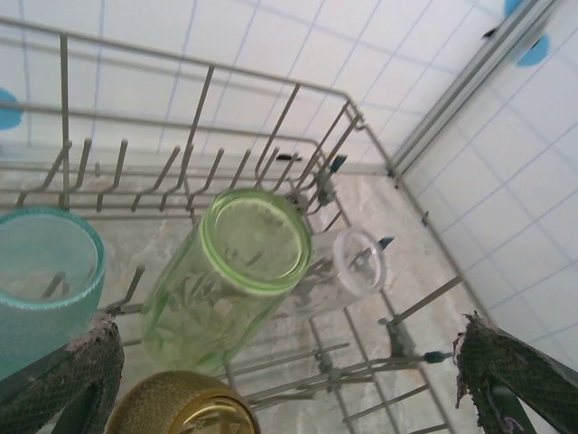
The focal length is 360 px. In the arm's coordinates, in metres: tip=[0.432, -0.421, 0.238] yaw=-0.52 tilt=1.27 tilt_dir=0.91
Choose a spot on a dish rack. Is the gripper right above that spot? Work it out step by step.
Dish rack: at (173, 190)
Spot straight below the gripper: (199, 427)
Error right in the picture ≈ -0.046 m
Error up in the picture ≈ 0.268 m
Picture right, in the arm's axes = (cos(yaw), sin(yaw)) = (cos(-0.52), sin(-0.52)) = (0.868, -0.497)
Picture up, in the arm's axes = (-sin(yaw), cos(yaw)) = (0.497, 0.868)
Move = error right × picture right + error up × picture up = -0.046 × (0.868, -0.497) + 0.268 × (0.497, 0.868) = (0.093, 0.255) m
Goal = tip + move = (0.432, -0.421) + (0.093, 0.255) = (0.525, -0.166) m
Length of the move = √(0.093² + 0.255²) = 0.271 m
Lined up (within 0.02 m)? 0.271 ≥ 0.02, so no
